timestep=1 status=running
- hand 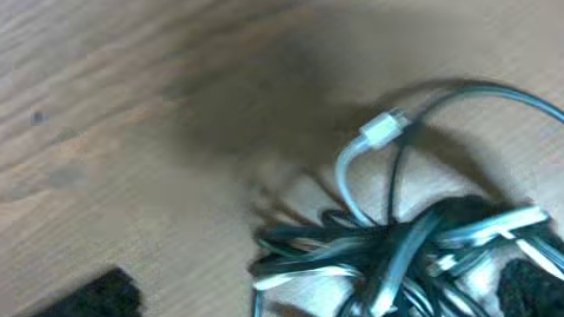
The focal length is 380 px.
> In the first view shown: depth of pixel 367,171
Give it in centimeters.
about 19.0 centimetres
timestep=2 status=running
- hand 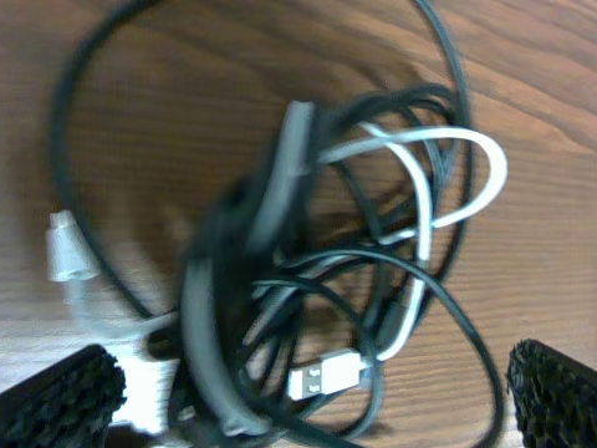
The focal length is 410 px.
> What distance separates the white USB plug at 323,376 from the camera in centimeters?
about 16.0 centimetres
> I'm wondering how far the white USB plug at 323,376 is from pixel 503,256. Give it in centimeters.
about 11.7 centimetres
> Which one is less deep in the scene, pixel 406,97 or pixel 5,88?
pixel 5,88
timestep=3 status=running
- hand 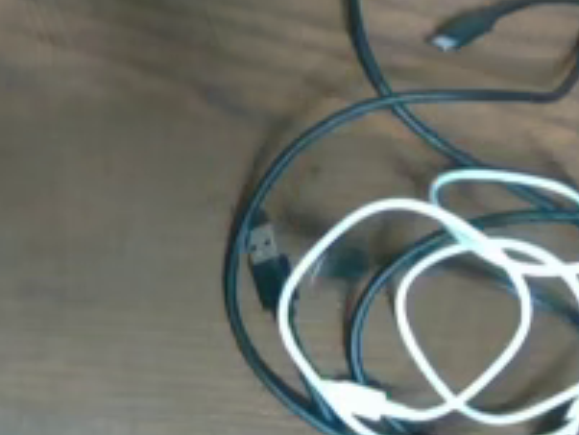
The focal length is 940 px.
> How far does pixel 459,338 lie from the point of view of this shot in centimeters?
about 36.8 centimetres
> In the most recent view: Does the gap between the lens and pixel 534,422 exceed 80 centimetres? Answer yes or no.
no
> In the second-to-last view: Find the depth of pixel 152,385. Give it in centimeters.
about 14.7 centimetres
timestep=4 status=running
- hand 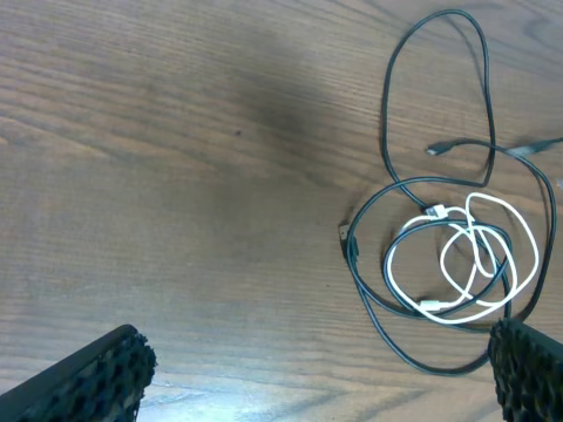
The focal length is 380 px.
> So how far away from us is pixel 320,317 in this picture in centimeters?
about 32.8 centimetres
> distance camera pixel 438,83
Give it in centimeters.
about 41.6 centimetres
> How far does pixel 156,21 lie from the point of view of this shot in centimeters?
about 36.7 centimetres
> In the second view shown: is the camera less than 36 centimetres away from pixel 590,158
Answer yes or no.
yes
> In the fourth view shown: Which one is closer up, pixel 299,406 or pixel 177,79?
pixel 299,406
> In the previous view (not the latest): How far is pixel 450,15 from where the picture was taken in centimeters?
about 40.0 centimetres
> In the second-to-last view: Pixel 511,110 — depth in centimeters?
about 39.9 centimetres
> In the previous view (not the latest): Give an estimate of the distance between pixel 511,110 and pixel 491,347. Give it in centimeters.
about 10.0 centimetres
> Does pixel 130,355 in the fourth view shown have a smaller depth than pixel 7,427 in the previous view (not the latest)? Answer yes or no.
yes
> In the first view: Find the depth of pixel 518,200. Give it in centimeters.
about 17.9 centimetres
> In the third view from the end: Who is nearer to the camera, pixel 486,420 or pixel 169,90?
pixel 169,90
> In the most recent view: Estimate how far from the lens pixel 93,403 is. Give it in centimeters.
about 8.0 centimetres
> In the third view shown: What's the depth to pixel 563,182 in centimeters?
about 40.0 centimetres
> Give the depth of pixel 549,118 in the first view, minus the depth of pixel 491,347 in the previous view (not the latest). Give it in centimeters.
-19.6 centimetres
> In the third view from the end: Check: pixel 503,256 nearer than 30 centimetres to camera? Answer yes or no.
yes
